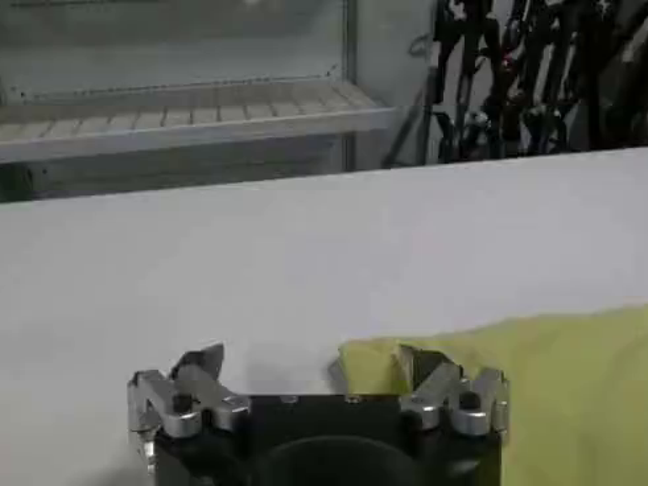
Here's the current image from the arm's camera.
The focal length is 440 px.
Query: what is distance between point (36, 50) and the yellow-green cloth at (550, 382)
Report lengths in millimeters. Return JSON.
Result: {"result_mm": 1233}
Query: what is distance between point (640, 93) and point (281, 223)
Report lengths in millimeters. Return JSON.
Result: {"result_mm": 1287}
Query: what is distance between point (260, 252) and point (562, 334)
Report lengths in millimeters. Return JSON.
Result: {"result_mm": 200}
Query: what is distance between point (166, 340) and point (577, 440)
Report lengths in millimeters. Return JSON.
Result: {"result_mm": 208}
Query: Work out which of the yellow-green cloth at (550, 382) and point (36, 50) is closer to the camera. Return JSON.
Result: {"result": "yellow-green cloth at (550, 382)"}
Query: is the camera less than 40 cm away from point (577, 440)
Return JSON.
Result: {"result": true}
